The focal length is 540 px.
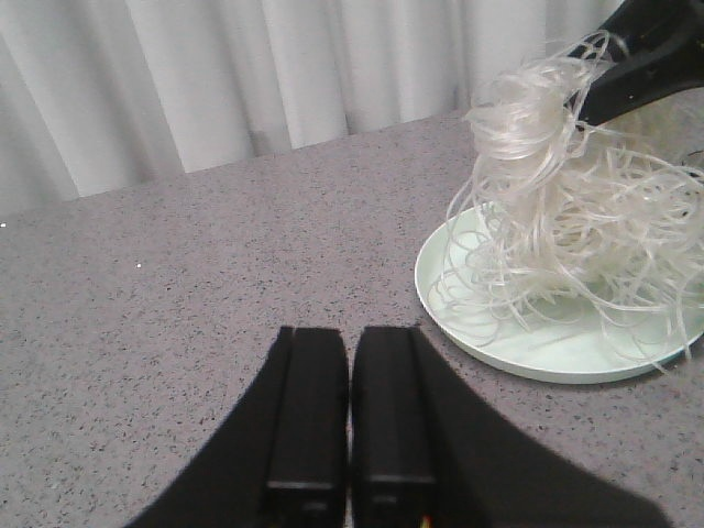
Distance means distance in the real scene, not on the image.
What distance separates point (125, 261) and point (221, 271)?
0.104m

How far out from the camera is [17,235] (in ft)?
1.887

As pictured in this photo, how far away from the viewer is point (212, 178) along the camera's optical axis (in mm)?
612

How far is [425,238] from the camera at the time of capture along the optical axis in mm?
445

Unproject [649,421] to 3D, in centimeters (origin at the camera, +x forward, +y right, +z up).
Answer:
(27.6, 15.1, -9.3)

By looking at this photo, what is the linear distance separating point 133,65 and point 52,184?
0.185m

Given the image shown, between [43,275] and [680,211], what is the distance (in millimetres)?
507

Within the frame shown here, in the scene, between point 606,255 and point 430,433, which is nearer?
point 430,433

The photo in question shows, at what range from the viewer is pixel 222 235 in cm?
50.5

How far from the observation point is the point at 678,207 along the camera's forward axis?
0.293m

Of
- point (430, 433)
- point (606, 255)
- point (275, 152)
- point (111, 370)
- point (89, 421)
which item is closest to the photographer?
point (430, 433)

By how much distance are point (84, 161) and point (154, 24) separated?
176mm

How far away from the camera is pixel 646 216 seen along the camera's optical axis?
0.962 feet

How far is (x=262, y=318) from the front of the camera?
0.395 m

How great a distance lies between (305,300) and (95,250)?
24.6cm

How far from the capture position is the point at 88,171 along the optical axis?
0.618m

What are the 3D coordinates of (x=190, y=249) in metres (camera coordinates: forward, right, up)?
(0.494, -0.148, -0.009)

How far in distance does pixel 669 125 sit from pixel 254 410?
0.997 ft

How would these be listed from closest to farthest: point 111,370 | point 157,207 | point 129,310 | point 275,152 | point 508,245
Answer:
point 508,245 → point 111,370 → point 129,310 → point 157,207 → point 275,152

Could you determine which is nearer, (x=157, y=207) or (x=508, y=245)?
(x=508, y=245)

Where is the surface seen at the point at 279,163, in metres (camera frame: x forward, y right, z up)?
(0.617, -0.084, 0.087)

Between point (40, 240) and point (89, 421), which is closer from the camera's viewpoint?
point (89, 421)

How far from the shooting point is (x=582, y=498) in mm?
62
